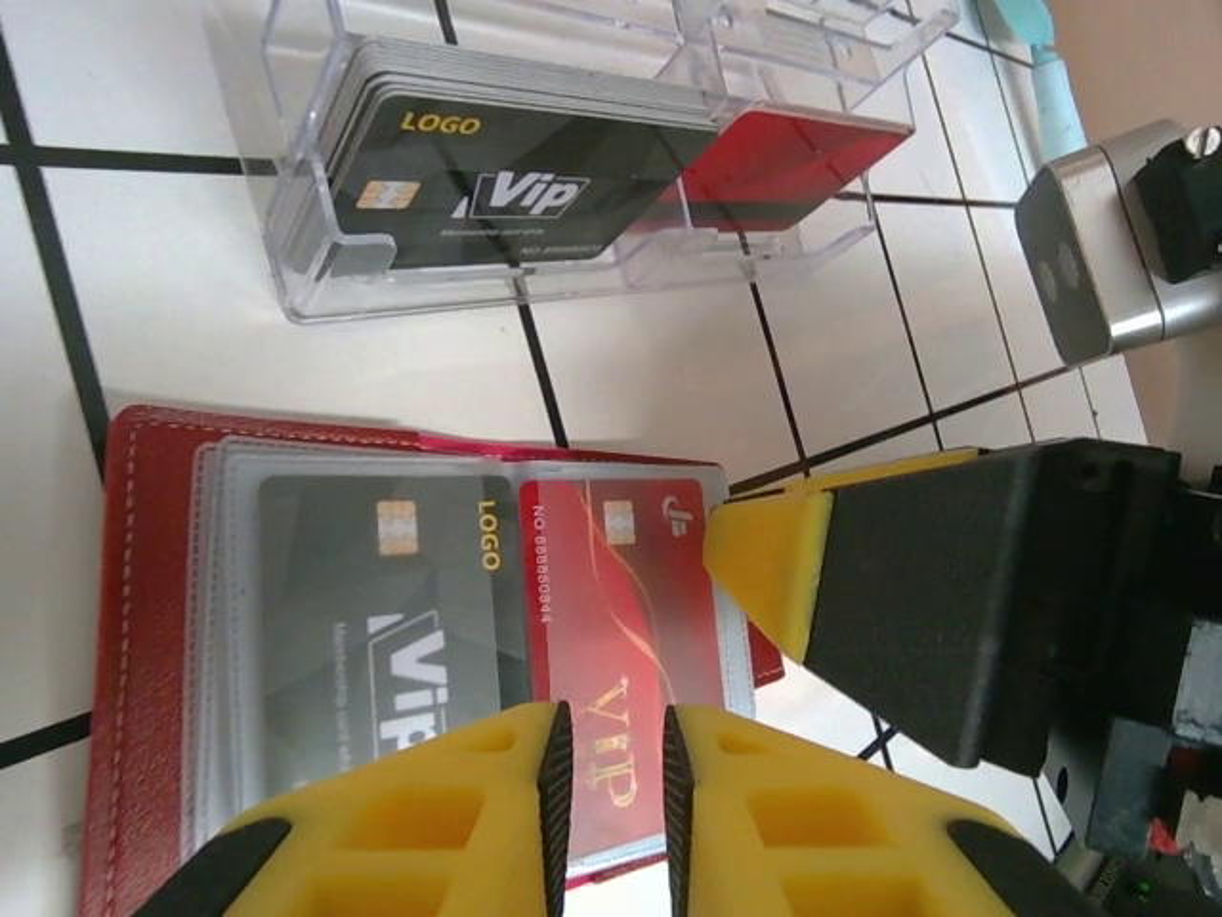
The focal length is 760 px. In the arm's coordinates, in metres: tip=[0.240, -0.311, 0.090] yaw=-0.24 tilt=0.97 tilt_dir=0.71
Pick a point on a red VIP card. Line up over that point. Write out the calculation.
Red VIP card: pixel (611, 631)
Spot straight below the gripper: (380, 713)
Gap right in the picture ≈ 0.054 m
Gap up in the picture ≈ 0.017 m
Picture right, in the arm's axes = (cos(yaw), sin(yaw)) = (cos(-0.24), sin(-0.24)) = (0.971, -0.238)
Picture up, in the arm's axes = (-sin(yaw), cos(yaw)) = (0.238, 0.971)
Move = gap right × picture right + gap up × picture up = 0.054 × (0.971, -0.238) + 0.017 × (0.238, 0.971) = (0.056, 0.004) m
New position = tip + move = (0.240, -0.311) + (0.056, 0.004) = (0.296, -0.307) m
Distance to move = √(0.056² + 0.004²) = 0.056 m
Lined up already (within 0.02 m)? 0.056 ≥ 0.02, so no
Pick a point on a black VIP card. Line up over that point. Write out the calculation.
Black VIP card: pixel (363, 612)
Spot straight below the gripper: (380, 713)
Gap right in the picture ≈ -0.006 m
Gap up in the picture ≈ 0.019 m
Picture right, in the arm's axes = (cos(yaw), sin(yaw)) = (cos(-0.24), sin(-0.24)) = (0.971, -0.238)
Picture up, in the arm's axes = (-sin(yaw), cos(yaw)) = (0.238, 0.971)
Move = gap right × picture right + gap up × picture up = -0.006 × (0.971, -0.238) + 0.019 × (0.238, 0.971) = (-0.001, 0.020) m
New position = tip + move = (0.240, -0.311) + (-0.001, 0.020) = (0.239, -0.291) m
Distance to move = √((-0.001)² + 0.020²) = 0.02002 m
Lined up already (within 0.02 m)? 0.02002 ≥ 0.02, so no
